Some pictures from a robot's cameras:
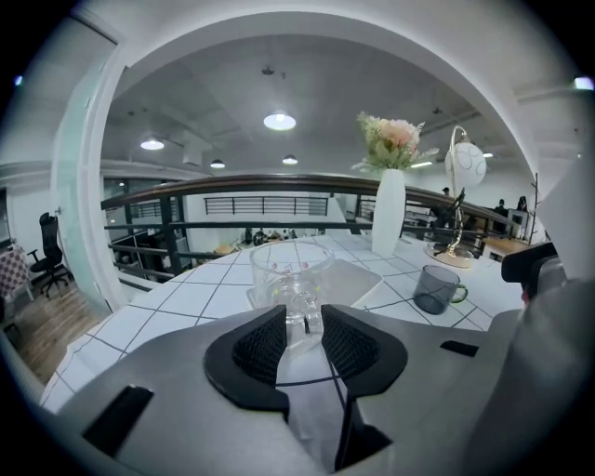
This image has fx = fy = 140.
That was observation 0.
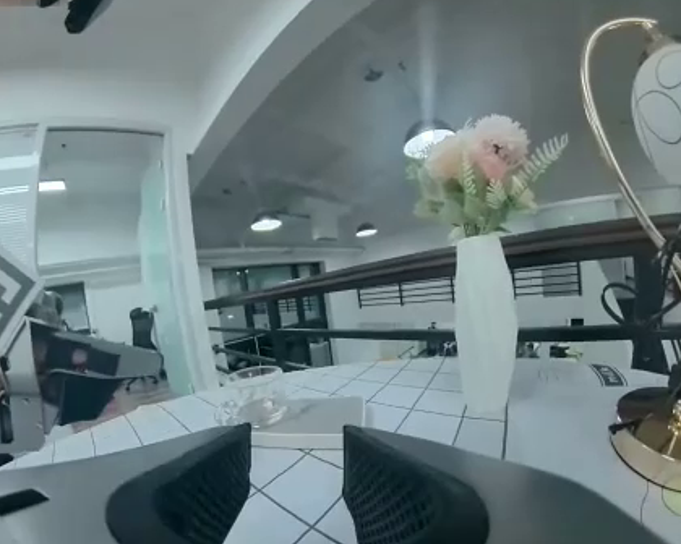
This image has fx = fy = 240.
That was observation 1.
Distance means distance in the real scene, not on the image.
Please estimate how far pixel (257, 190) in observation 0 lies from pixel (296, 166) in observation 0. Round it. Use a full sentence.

The direct distance between pixel (257, 190) in observation 0 and pixel (296, 166) in observation 0 works out to 476 cm.

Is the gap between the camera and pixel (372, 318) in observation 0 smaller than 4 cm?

nope

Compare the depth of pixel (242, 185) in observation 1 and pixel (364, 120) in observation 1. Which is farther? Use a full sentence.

From the camera's viewpoint, the farther of pixel (242, 185) in observation 1 and pixel (364, 120) in observation 1 is pixel (242, 185) in observation 1.

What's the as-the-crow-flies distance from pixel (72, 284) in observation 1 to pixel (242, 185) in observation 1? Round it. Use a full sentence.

The 3D distance between pixel (72, 284) in observation 1 and pixel (242, 185) in observation 1 comes to 345 cm.

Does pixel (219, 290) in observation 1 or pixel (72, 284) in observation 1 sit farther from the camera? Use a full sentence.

Between pixel (219, 290) in observation 1 and pixel (72, 284) in observation 1, the one lying at greater depth is pixel (219, 290) in observation 1.

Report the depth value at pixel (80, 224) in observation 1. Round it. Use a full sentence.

Pixel (80, 224) in observation 1 is at a depth of 259 cm.

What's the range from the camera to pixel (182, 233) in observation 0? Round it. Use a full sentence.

By my estimate, pixel (182, 233) in observation 0 is 438 cm from the camera.

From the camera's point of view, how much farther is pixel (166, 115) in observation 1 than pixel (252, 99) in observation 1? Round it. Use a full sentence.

Pixel (166, 115) in observation 1 is farther from the camera than pixel (252, 99) in observation 1 by 21 cm.

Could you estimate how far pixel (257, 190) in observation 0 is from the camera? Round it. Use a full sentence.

The depth of pixel (257, 190) in observation 0 is 61 cm.

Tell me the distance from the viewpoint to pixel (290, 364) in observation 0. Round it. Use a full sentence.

Along the camera's viewing axis, pixel (290, 364) in observation 0 is 9 cm out.

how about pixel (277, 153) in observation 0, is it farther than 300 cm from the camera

yep

